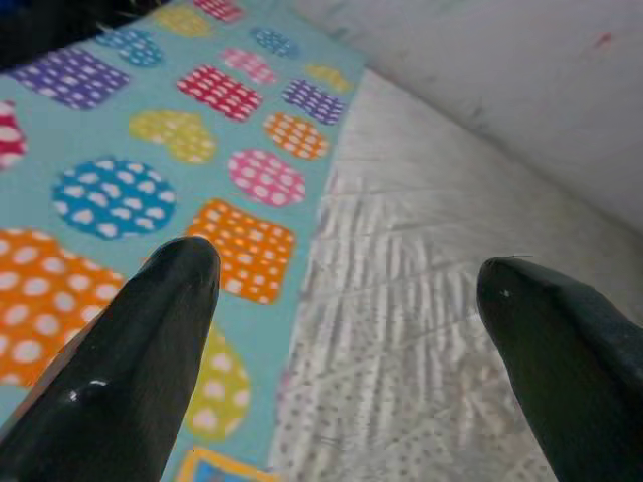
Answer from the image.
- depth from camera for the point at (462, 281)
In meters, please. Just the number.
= 0.729
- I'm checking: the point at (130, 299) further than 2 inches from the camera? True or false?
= true
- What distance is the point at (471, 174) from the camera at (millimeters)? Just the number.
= 1087
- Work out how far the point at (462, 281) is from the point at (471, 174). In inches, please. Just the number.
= 18.1
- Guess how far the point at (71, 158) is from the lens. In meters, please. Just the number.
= 0.495
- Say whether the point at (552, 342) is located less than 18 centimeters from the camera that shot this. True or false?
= true
